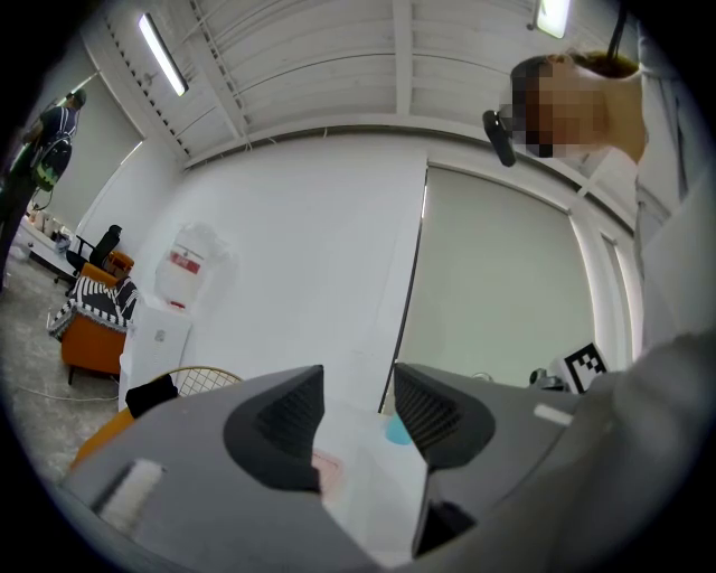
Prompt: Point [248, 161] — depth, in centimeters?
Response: About 139.1 centimeters

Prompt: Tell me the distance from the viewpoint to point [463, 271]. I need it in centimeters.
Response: About 85.1 centimeters

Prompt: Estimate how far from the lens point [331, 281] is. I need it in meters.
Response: About 0.711 meters

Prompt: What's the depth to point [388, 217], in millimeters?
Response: About 824 millimeters

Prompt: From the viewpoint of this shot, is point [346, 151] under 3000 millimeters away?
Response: Yes

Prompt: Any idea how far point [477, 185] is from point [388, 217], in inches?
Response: About 38.7 inches

